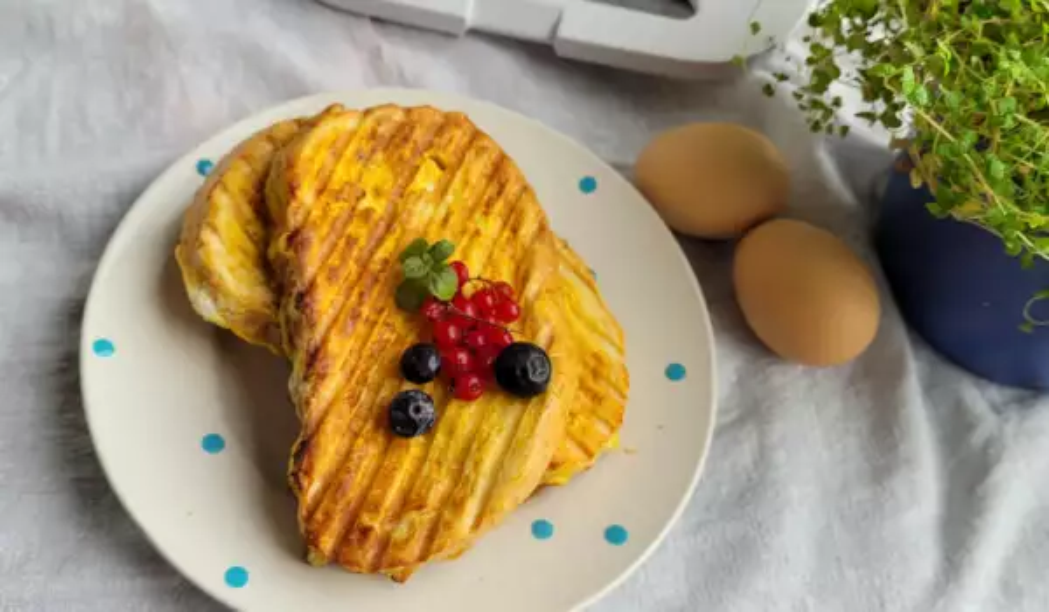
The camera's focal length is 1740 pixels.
Euclidean distance the grilled french toast slice located at (366,333) to the brown egg located at (712,179) (cm) ... 15
depth of the brown egg located at (712,179) (cm) ... 64
the grilled french toast slice located at (366,333) distance from lens (cm) ... 57
the golden brown toast located at (261,322) camera distance (cm) ... 58
